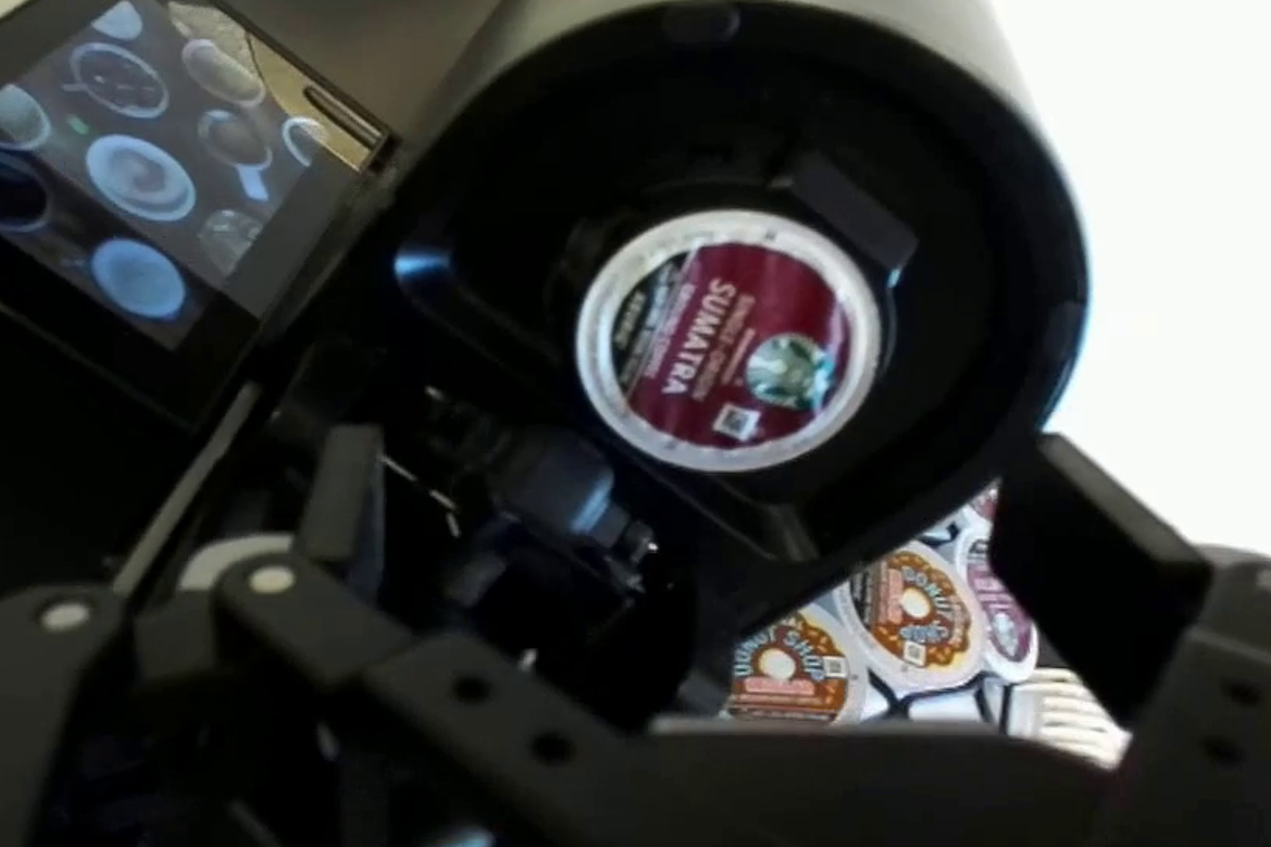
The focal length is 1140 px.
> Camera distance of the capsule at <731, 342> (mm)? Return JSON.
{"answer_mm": 194}
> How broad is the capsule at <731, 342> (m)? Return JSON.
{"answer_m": 0.051}
